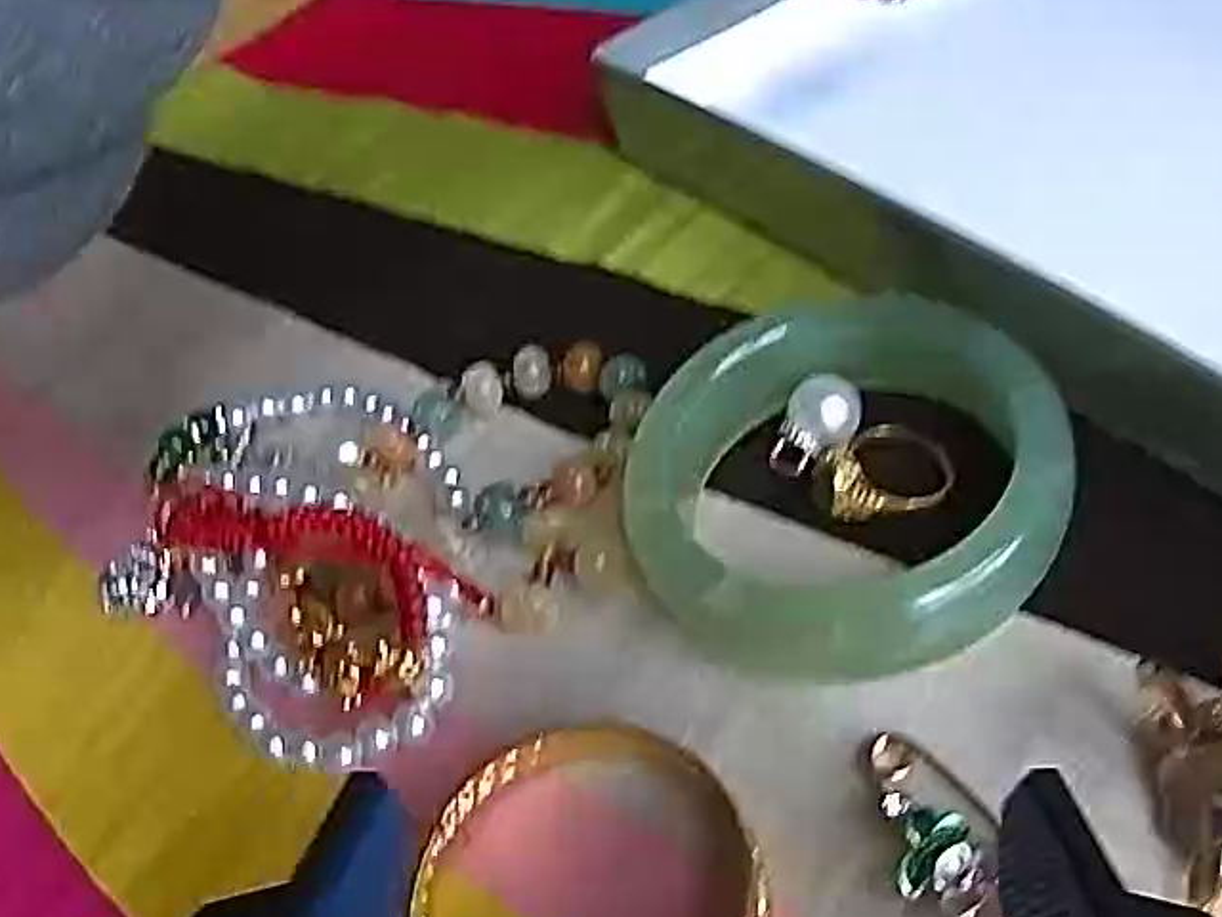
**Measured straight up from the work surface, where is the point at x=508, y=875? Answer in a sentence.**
The point at x=508, y=875 is 0.0 centimetres above the work surface.

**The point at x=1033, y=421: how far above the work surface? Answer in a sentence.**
Measured up from the work surface, the point at x=1033, y=421 is at 1.9 centimetres.

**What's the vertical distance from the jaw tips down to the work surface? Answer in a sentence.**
The tool tip's height over the work surface is 4.5 centimetres.

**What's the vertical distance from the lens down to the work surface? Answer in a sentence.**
The lens's height over the work surface is 16.4 centimetres.

